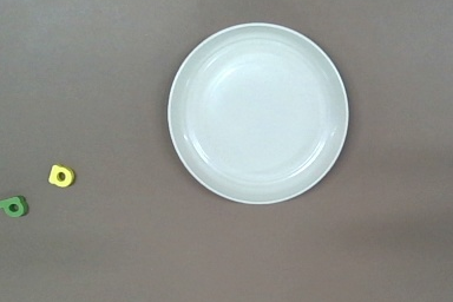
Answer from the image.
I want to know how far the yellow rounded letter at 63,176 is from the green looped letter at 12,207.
7.5 centimeters
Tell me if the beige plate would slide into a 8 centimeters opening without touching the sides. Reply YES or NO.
NO
